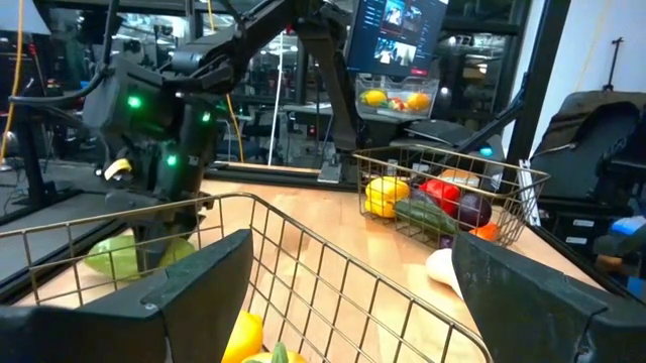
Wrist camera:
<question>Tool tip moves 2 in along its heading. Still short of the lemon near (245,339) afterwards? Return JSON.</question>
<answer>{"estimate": true}</answer>
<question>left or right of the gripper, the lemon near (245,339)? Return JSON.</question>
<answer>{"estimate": "left"}</answer>
